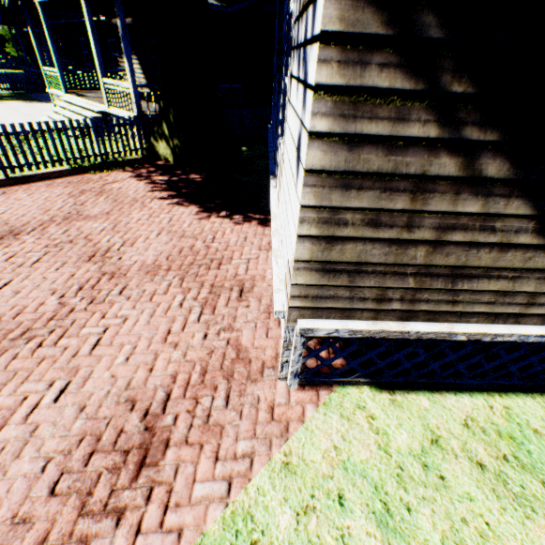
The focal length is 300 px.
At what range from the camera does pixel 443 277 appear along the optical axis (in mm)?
2504

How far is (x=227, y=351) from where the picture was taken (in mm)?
3735

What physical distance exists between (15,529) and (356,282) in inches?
127

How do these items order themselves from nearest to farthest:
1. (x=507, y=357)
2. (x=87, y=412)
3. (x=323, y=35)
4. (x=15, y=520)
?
1. (x=323, y=35)
2. (x=15, y=520)
3. (x=87, y=412)
4. (x=507, y=357)

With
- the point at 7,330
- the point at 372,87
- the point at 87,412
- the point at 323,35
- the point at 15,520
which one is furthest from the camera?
the point at 7,330

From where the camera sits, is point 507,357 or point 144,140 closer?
point 507,357

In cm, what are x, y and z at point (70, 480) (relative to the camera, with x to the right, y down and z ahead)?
(-170, 176, 252)

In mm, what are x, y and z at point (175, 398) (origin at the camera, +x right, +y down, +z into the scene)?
(-1028, 1338, 3181)

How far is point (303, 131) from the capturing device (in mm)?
2083

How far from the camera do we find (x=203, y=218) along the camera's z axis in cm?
680

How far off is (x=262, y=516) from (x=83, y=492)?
4.86 ft

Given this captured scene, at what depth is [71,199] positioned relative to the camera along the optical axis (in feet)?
23.8

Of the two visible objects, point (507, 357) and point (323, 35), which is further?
point (507, 357)

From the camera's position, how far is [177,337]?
3878mm

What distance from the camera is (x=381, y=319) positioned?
277cm

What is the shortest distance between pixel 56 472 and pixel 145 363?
47.7 inches

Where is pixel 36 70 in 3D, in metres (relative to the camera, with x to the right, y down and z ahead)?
(-22.42, -19.12, 28.59)

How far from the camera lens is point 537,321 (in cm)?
282

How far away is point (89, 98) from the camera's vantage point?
1500 cm

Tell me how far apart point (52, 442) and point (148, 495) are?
108 centimetres

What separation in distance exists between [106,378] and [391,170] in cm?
349

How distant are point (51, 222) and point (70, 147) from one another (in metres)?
4.01

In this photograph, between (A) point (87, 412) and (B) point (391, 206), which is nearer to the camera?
(B) point (391, 206)
